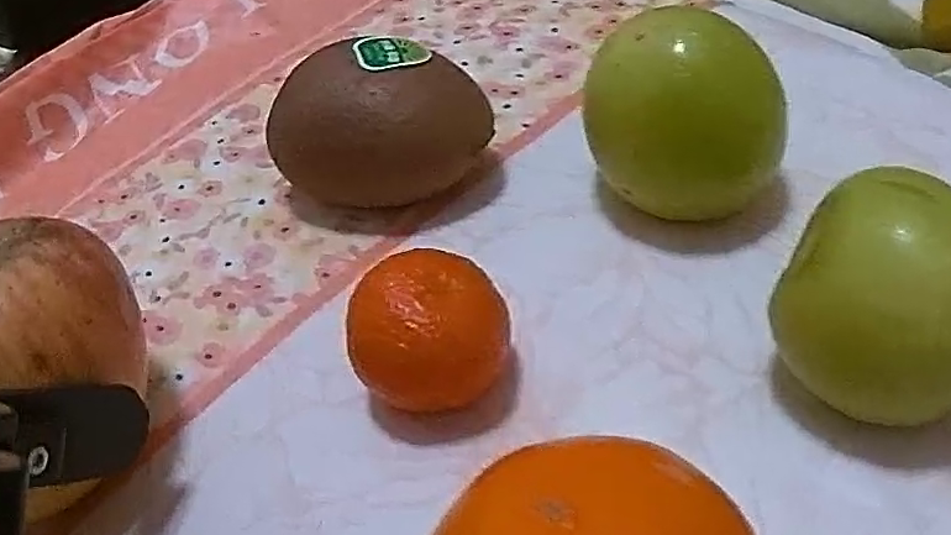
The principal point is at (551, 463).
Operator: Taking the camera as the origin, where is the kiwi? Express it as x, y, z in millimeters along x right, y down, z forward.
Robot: (-52, -65, 229)
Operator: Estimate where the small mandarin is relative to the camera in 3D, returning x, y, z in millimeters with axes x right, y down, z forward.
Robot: (-31, -10, 188)
